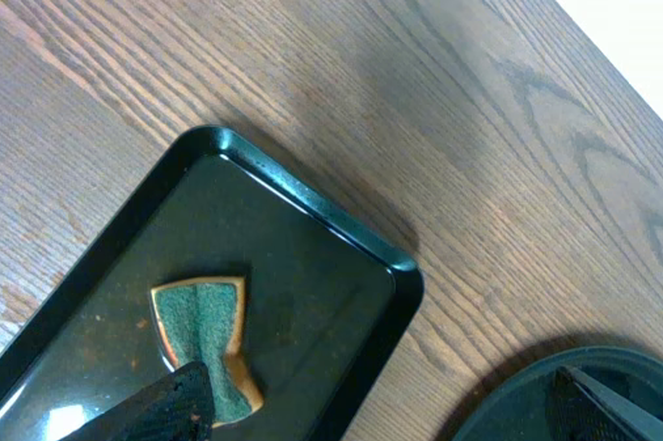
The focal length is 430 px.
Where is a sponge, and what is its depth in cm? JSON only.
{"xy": [198, 302], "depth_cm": 25.7}
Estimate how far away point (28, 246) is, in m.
0.26
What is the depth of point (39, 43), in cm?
26.9
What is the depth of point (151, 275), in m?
0.28
